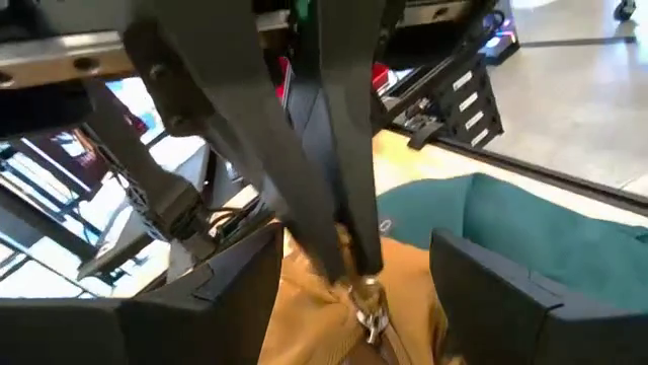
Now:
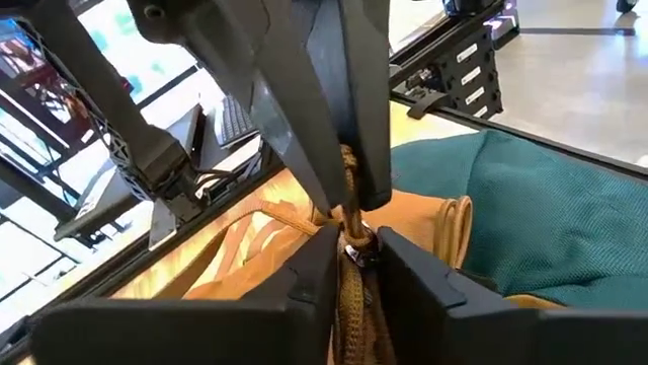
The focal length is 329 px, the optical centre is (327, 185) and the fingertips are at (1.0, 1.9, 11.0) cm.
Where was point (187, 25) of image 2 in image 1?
[205, 124]
